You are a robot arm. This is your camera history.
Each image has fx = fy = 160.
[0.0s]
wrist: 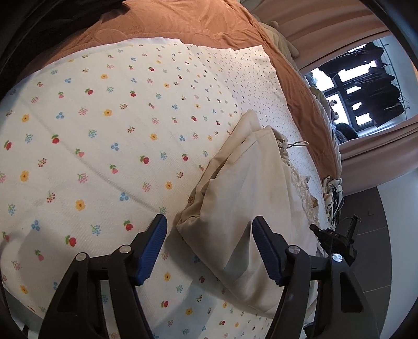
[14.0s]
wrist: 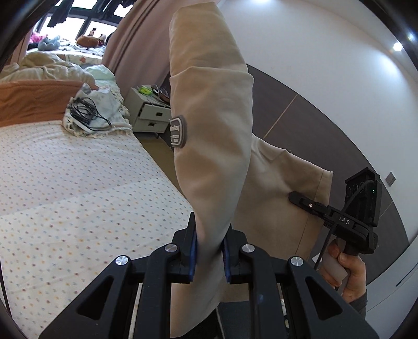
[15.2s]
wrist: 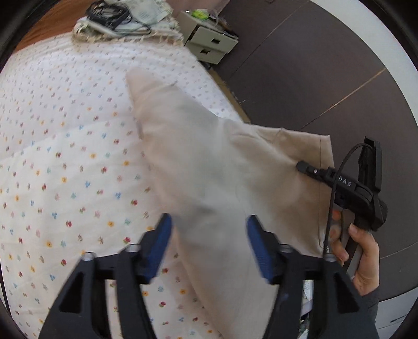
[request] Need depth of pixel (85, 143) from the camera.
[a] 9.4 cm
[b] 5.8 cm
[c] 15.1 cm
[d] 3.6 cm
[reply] [c] 15.1 cm
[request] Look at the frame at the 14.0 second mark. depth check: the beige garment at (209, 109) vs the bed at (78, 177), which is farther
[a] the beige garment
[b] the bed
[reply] [b] the bed
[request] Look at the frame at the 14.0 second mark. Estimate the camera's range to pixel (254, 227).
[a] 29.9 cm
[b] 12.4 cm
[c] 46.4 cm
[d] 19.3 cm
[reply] [d] 19.3 cm
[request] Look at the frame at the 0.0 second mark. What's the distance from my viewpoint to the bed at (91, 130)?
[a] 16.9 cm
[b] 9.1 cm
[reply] [b] 9.1 cm
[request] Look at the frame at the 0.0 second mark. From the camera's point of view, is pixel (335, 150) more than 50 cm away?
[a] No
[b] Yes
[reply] [b] Yes
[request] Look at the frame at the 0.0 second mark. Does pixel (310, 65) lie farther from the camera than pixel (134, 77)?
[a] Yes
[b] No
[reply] [a] Yes
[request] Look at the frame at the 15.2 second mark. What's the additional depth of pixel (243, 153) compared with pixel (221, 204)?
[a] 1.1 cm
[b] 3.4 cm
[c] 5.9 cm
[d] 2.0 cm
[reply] [c] 5.9 cm
